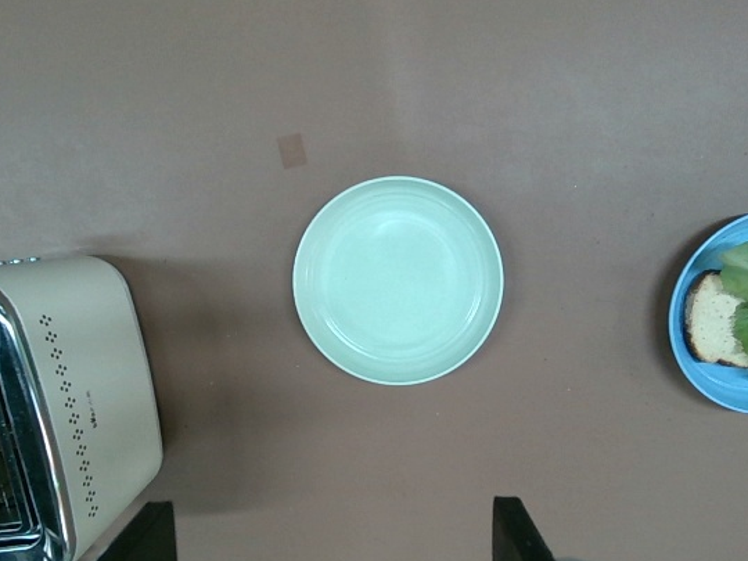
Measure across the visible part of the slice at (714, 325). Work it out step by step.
Actual size ≈ 9.1 cm
Edges: (702, 273), (723, 364)
Apparent size = √((723 − 702)² + (364 − 273)²) = 93 px
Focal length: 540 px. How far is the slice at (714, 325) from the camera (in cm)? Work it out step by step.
Depth = focal length × actual size ÷ apparent size = 540 × 9.1 ÷ 93 = 52.8 cm
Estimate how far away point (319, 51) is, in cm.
49.9
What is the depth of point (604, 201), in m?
0.511
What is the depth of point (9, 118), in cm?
52.3
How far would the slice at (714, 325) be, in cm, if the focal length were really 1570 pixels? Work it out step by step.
Depth = focal length × actual size ÷ apparent size = 1570 × 9.1 ÷ 93 = 153.6 cm
